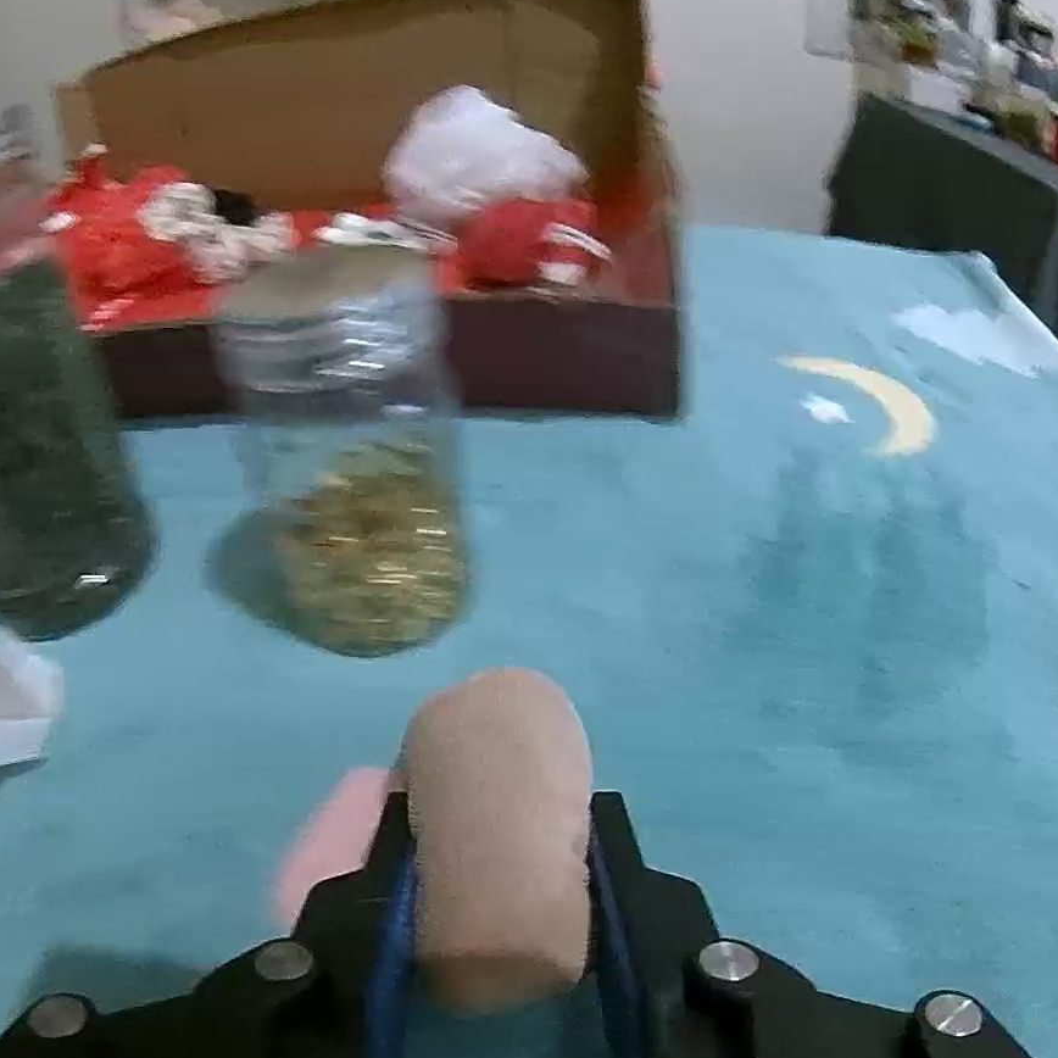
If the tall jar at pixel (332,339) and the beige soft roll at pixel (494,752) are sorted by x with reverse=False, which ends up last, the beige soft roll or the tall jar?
the beige soft roll
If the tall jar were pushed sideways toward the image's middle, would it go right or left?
right
